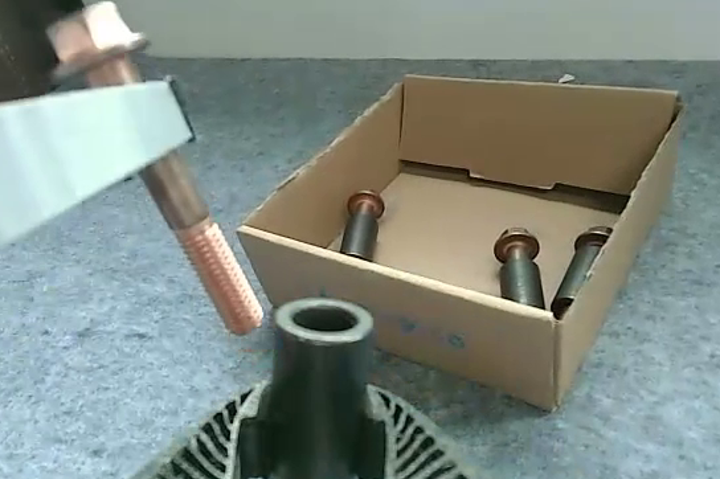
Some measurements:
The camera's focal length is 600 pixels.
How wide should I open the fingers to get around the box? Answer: The box: about 159 millimeters.
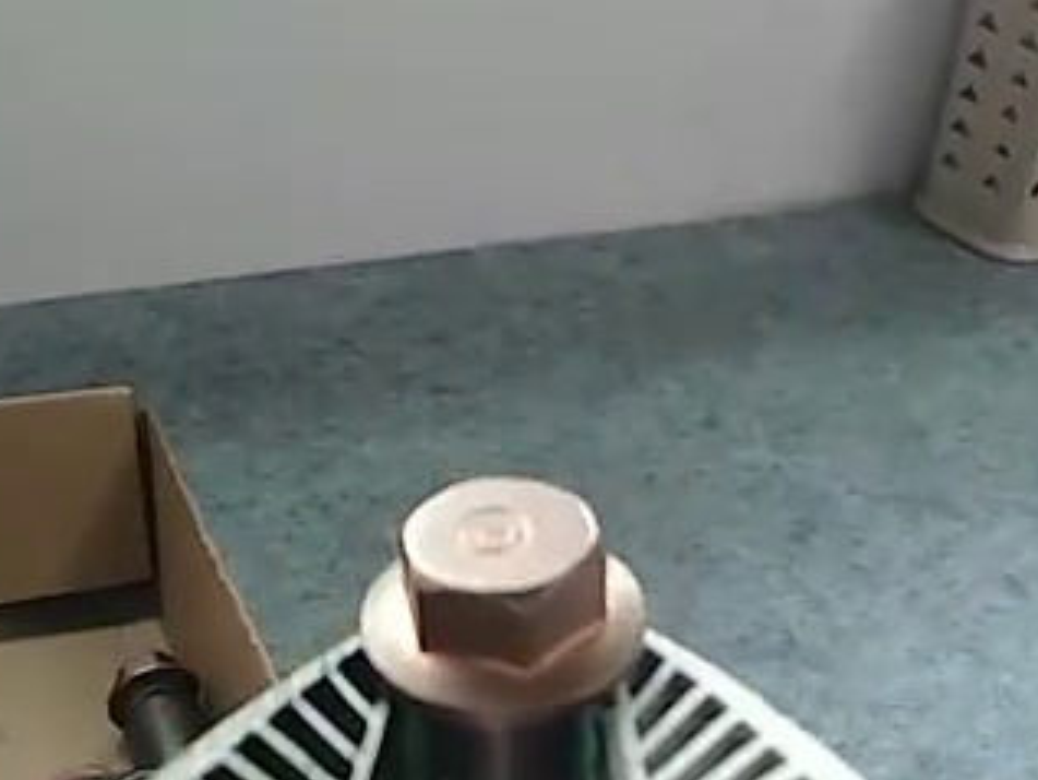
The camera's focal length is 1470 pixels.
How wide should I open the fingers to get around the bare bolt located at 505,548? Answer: The bare bolt located at 505,548: about 14 millimeters.
